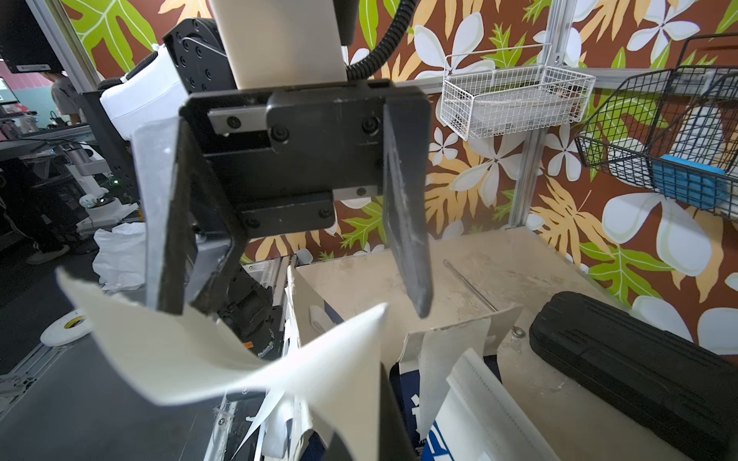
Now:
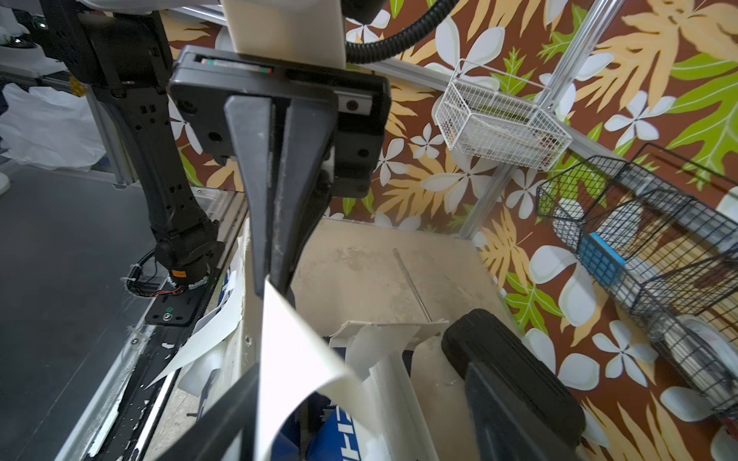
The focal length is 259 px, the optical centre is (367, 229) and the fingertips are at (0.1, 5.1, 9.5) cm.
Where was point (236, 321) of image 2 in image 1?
[296, 365]
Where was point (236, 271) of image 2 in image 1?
[289, 318]
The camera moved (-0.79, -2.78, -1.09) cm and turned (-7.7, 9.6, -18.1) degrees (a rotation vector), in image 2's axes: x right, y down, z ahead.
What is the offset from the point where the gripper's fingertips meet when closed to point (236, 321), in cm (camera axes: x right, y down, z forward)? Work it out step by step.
Match in image 1: (296, 365)
Lens distortion: small, but non-square pixels can throw off triangulation
Depth by eye ≈ 22.9 cm
Right of the camera ≈ -11.6 cm
Down from the camera ≈ 7.6 cm
Offset = (right, down, depth) − fingertips = (-11.6, 7.6, 22.9) − (0.1, 5.1, 9.5) = (-11.7, 2.5, 13.4) cm
Between the fingers? no
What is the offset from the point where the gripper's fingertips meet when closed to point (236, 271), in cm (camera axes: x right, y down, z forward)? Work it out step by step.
Match in image 1: (289, 318)
Lens distortion: small, but non-square pixels can throw off triangulation
Depth by eye ≈ 30.1 cm
Right of the camera ≈ -15.3 cm
Down from the camera ≈ 4.5 cm
Offset = (right, down, depth) − fingertips = (-15.3, 4.5, 30.1) − (0.1, 5.1, 9.5) = (-15.4, -0.6, 20.6) cm
Between the fingers? no
